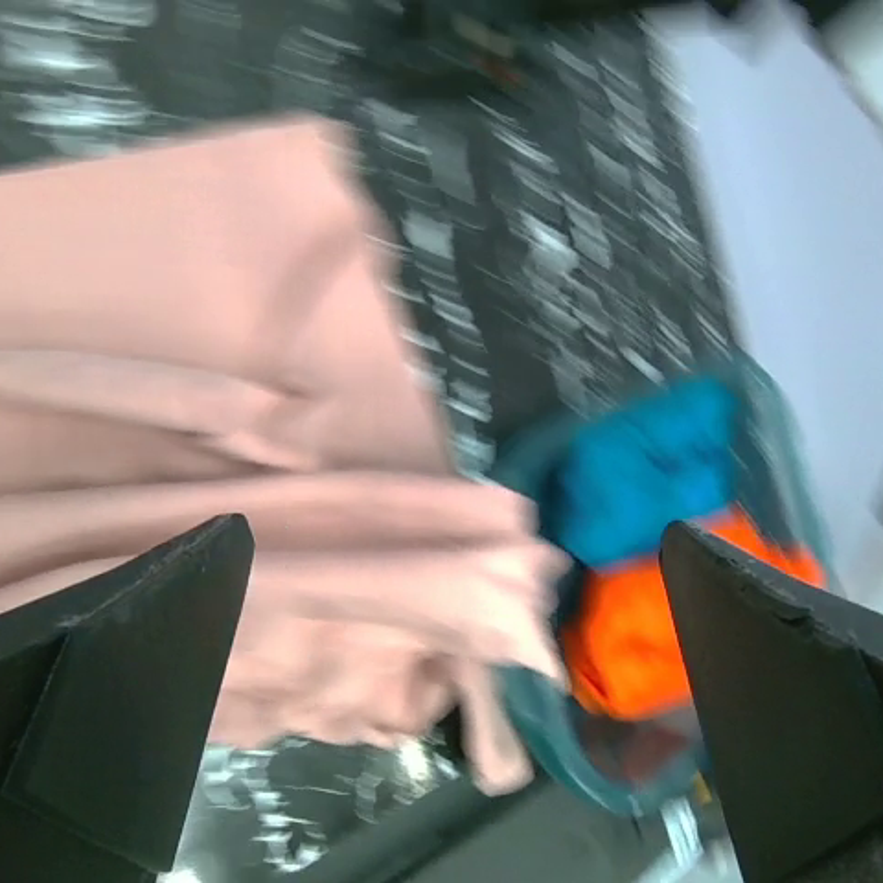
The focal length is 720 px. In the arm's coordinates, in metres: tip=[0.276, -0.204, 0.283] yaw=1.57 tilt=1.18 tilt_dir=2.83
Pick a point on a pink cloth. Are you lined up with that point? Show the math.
Pink cloth: at (140, 344)
Going straight down, the gripper lands at: (133, 571)
Error right in the image ≈ -0.009 m
Error up in the image ≈ 0.119 m
Image right, in the arm's axes = (cos(yaw), sin(yaw)) = (cos(1.57), sin(1.57)) = (0.001, 1.000)
Image up, in the arm's axes = (-sin(yaw), cos(yaw)) = (-1.000, 0.001)
Move = error right × image right + error up × image up = -0.009 × (0.001, 1.000) + 0.119 × (-1.000, 0.001) = (-0.119, -0.009) m
New position = tip + move = (0.276, -0.204) + (-0.119, -0.009) = (0.157, -0.213) m
Distance to move = √((-0.119)² + (-0.009)²) = 0.119 m
Lined up (within 0.02 m)? 0.119 ≥ 0.02, so no
